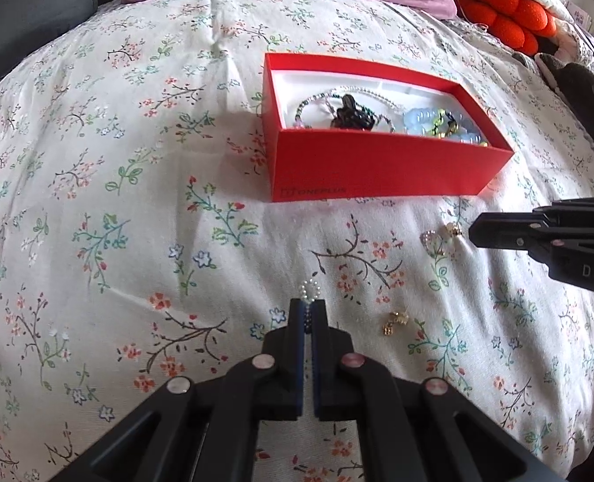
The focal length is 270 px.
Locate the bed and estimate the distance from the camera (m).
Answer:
(97, 227), 0.137 m

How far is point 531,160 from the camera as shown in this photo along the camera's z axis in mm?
244

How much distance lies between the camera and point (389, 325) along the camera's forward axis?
0.457 feet

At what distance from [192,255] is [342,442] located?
0.124 metres

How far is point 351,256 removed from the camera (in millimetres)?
153

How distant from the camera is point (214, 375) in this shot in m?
0.114

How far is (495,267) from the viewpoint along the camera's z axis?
0.163 meters

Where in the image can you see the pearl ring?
(309, 290)

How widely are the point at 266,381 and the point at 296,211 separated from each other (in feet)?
0.361

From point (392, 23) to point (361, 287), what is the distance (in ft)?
1.375

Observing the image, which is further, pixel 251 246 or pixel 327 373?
pixel 251 246

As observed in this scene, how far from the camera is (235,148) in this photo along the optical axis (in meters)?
0.177

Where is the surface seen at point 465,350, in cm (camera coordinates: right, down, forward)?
(10.4, 6.9, 13.5)

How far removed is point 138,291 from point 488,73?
0.571 meters

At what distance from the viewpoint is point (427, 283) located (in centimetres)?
15.2

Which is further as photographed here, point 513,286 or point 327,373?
point 513,286

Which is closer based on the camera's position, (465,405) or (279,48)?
(465,405)

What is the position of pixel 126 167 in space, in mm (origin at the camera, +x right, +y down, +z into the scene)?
(-119, -51, 157)

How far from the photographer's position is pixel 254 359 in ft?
0.256
